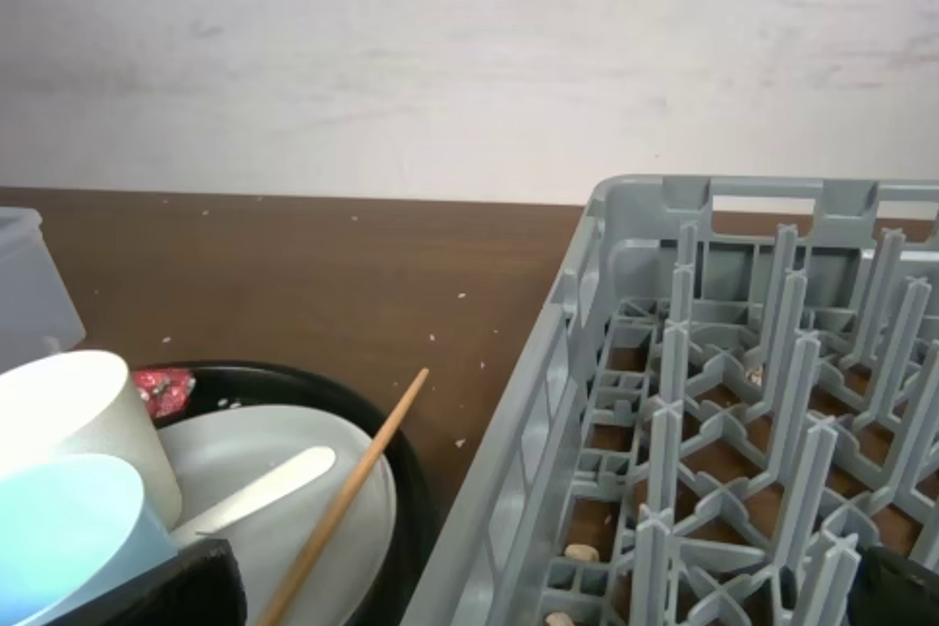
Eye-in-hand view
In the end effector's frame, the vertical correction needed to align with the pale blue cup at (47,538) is 9.2 cm down.
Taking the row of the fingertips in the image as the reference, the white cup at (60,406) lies above it.
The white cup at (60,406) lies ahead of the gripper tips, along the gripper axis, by 18.1 cm.
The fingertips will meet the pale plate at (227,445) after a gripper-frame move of 17.7 cm left, 12.7 cm down and 22.6 cm forward.
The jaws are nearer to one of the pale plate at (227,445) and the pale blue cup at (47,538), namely the pale blue cup.
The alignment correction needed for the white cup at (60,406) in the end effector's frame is 22.6 cm left and 7.6 cm down.
